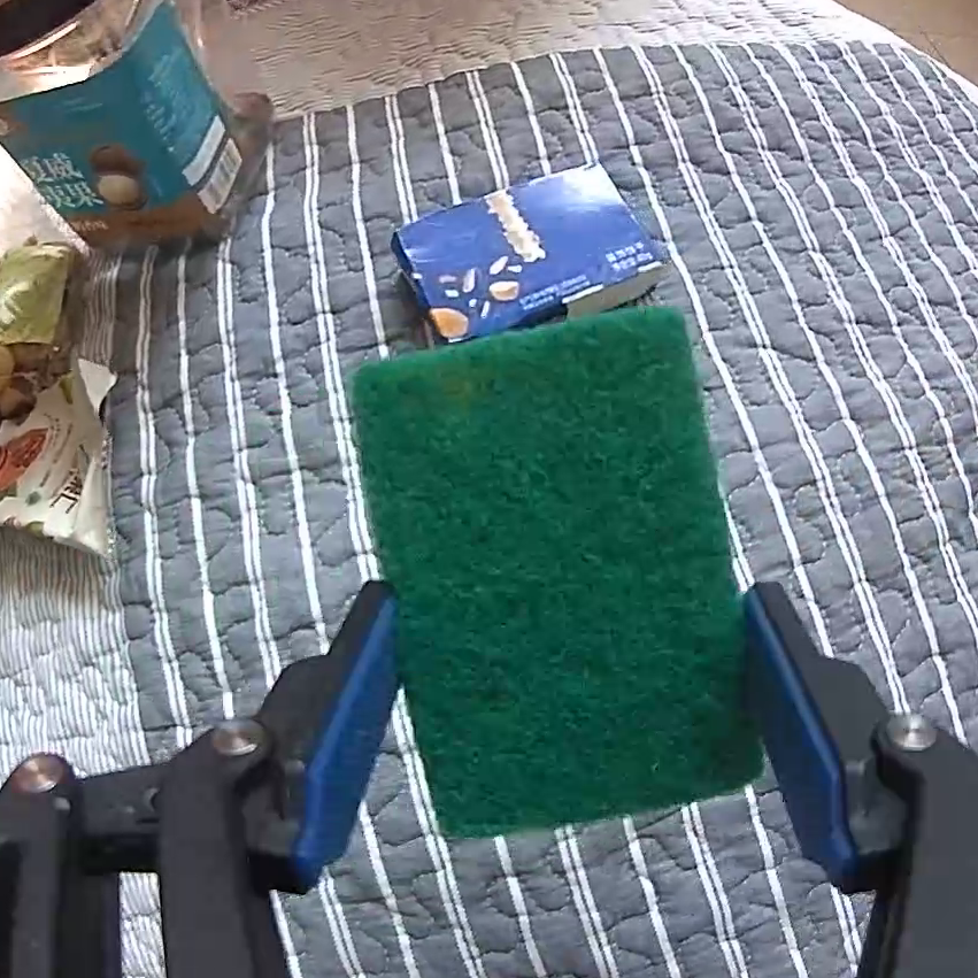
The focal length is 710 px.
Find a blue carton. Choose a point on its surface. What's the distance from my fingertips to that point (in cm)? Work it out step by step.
Where the fingertips would meet: pixel (567, 606), depth ≈ 13.1 cm
Blue carton: pixel (526, 263), depth ≈ 26.3 cm
Forward = object depth - fingertip depth = 26.3 - 13.1 = 13.2 cm
Right of the fingertips ≈ -1.5 cm
Down from the fingertips ≈ -9.4 cm
Total distance = sqrt(forward^2 + right^2 + down^2) = sqrt(13.2^2 + (-1.5)^2 + (-9.4)^2) = 16.3 cm
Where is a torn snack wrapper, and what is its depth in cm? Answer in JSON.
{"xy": [49, 470], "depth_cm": 23.2}
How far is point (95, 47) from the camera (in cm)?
17.7
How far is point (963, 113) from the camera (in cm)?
34.3
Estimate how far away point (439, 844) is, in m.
0.20
